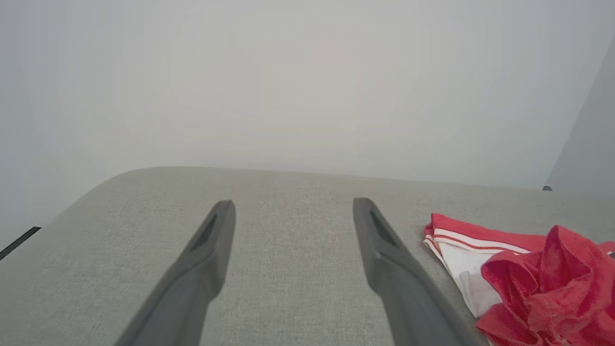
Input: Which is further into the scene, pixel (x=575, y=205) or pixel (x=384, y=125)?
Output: Pixel (x=384, y=125)
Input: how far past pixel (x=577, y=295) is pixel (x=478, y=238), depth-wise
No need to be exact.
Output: 14 cm
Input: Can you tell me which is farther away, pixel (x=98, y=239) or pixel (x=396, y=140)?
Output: Pixel (x=396, y=140)
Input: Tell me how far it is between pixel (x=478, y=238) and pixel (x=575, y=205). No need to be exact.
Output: 23 cm
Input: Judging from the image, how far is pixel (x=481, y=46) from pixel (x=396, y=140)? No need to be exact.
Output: 25 cm
